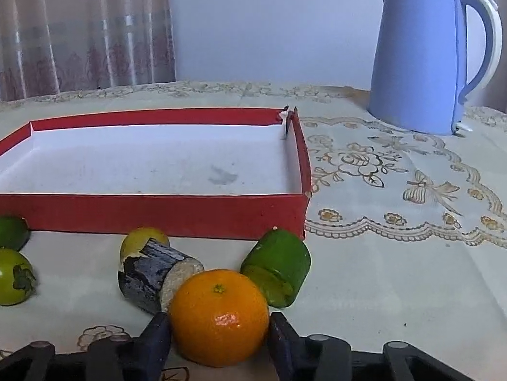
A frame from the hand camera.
range to the blue kettle (centimetres) = 38
width of the orange (centimetres) = 4
the red tray or the cut green fruit farther away = red tray
which farther the orange vs the tablecloth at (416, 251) = tablecloth
